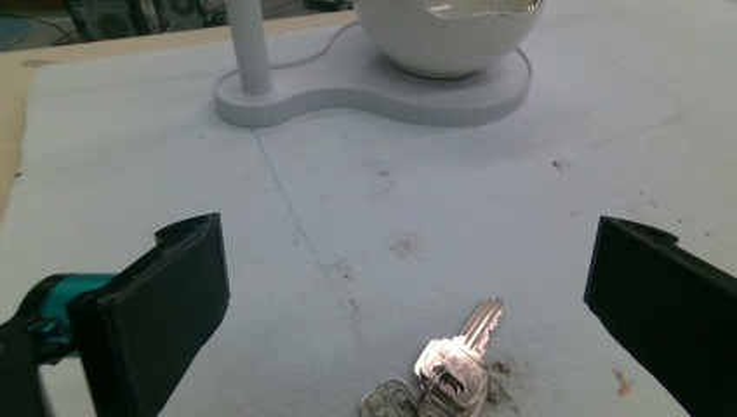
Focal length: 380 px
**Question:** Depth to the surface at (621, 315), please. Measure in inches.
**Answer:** The depth is 3.2in.

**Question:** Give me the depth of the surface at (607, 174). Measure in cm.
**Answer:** That's 24.4cm.

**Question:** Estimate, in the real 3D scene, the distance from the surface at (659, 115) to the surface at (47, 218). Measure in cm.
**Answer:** Around 41.6cm, point to point.

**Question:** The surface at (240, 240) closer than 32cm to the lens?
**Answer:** Yes.

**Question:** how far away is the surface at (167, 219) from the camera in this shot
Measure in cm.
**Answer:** 19.6cm from the camera.

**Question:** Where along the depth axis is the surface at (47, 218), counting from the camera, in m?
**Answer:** About 0.192m.

